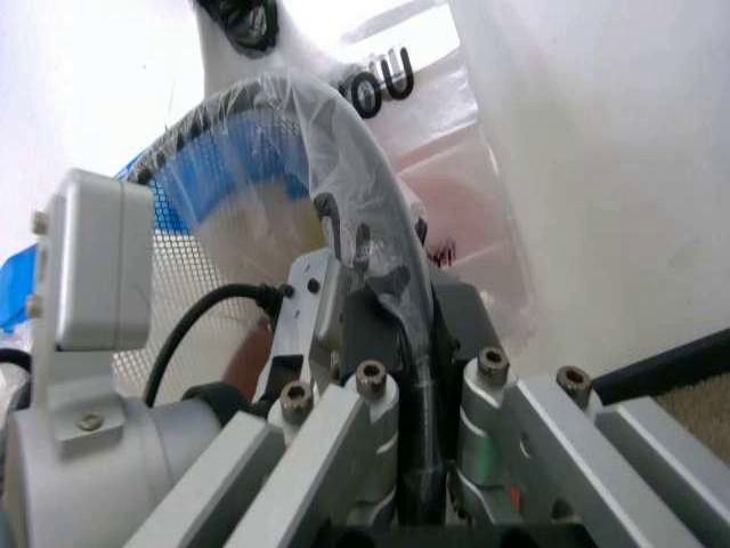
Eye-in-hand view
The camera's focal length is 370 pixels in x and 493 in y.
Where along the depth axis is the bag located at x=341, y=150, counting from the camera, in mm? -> 116 mm
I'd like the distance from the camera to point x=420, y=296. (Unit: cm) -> 11.0 cm
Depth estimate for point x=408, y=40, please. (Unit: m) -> 0.307 m
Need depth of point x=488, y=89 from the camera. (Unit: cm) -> 35.4 cm
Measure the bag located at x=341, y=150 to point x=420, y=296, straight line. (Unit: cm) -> 4.2 cm
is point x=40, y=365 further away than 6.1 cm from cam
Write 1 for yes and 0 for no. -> 1
